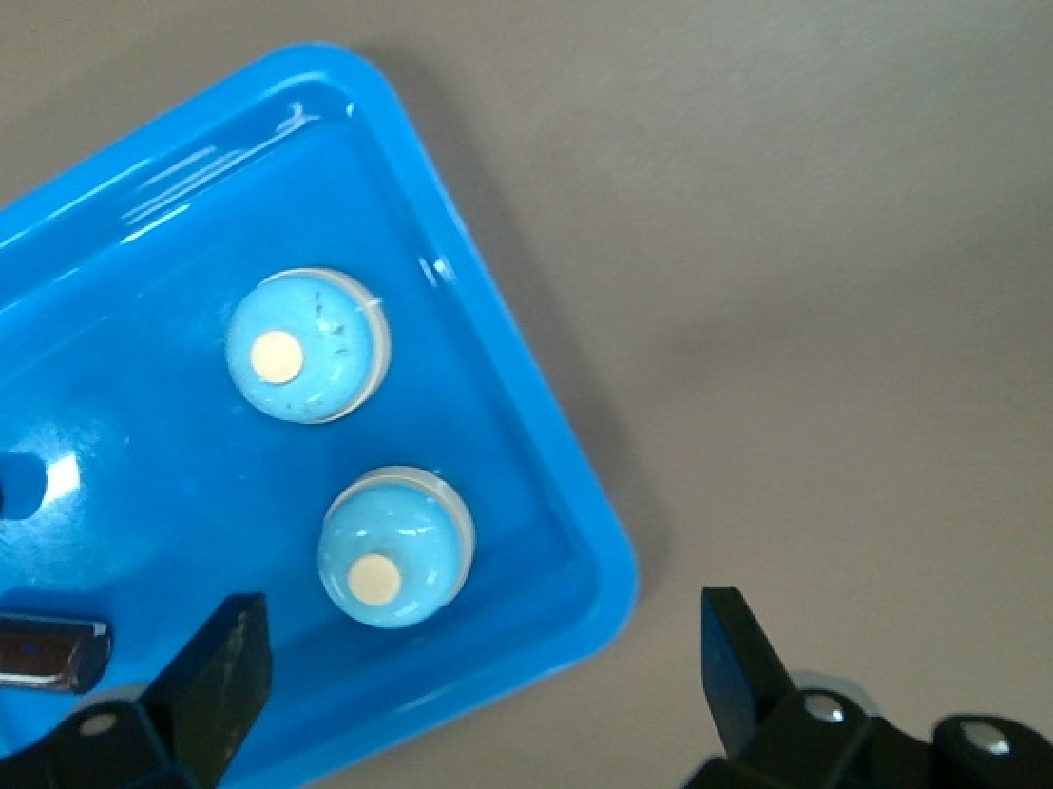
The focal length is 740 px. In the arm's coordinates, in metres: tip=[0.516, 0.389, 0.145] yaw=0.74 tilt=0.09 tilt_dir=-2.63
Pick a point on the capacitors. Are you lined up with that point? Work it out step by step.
Capacitors: at (19, 651)
Spot straight below the gripper: (535, 446)
Offset right in the image ≈ -0.215 m
Offset up in the image ≈ -0.081 m
Image right, in the arm's axes = (cos(yaw), sin(yaw)) = (cos(0.74), sin(0.74)) = (0.738, 0.674)
Image up, in the arm's axes = (-sin(yaw), cos(yaw)) = (-0.674, 0.738)
Move = offset right × image right + offset up × image up = -0.215 × (0.738, 0.674) + (-0.081) × (-0.674, 0.738) = (-0.104, -0.205) m
New position = tip + move = (0.516, 0.389) + (-0.104, -0.205) = (0.412, 0.184) m
Distance to move = √((-0.104)² + (-0.205)²) = 0.230 m
Lined up (within 0.02 m)? 0.230 ≥ 0.02, so no
